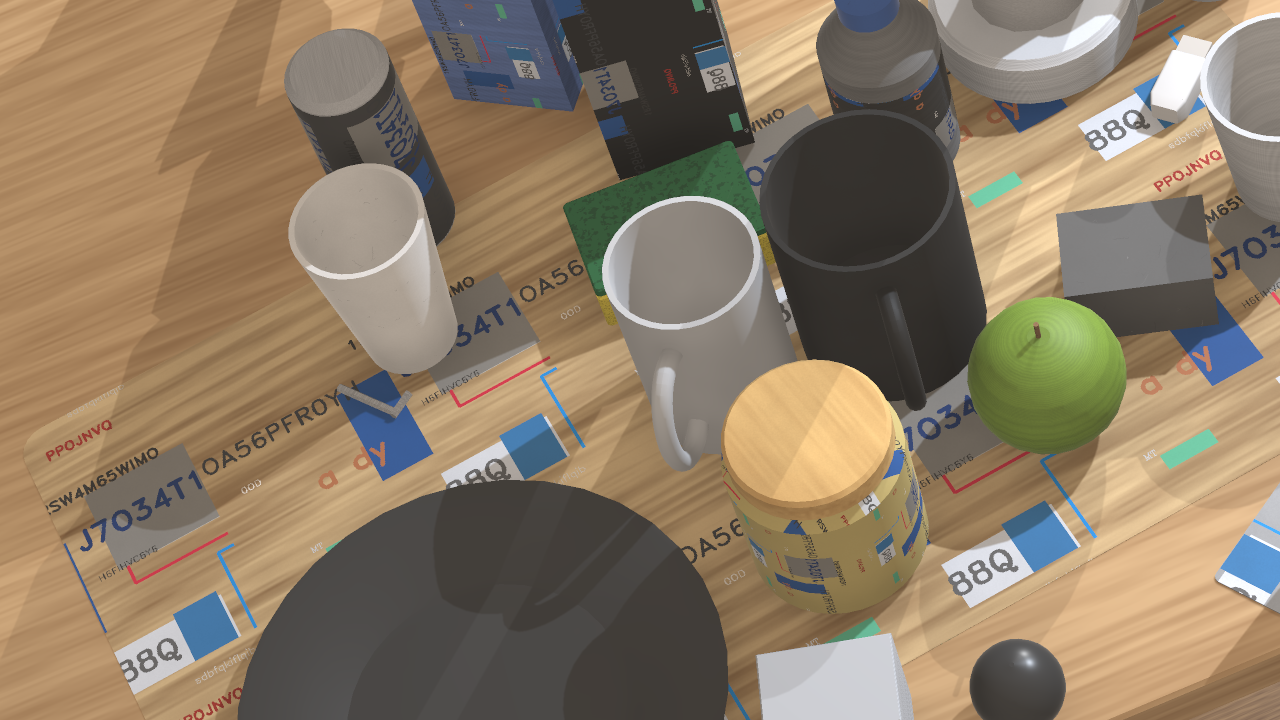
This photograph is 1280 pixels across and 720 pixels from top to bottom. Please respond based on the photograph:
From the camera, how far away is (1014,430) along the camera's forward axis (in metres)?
1.544

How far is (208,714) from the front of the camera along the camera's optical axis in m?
1.602

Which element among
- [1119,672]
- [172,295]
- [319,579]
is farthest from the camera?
[172,295]

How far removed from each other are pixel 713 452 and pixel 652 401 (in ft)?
0.298

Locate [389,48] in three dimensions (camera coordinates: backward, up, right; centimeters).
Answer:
(-180.5, 16.8, -13.5)

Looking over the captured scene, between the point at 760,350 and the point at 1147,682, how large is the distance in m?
0.236

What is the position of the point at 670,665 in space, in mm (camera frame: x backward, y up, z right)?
(-1550, -141, 14)

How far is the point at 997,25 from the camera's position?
5.510ft

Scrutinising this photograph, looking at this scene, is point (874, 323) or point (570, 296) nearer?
point (874, 323)

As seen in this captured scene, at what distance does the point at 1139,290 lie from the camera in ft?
5.167

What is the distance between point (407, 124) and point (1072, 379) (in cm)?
35.9

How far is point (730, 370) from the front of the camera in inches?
61.54

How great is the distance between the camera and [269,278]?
1738 millimetres

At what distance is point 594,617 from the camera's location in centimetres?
158.1

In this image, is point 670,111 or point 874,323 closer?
point 874,323

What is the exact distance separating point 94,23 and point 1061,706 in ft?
2.307

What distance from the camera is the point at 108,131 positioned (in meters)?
1.816

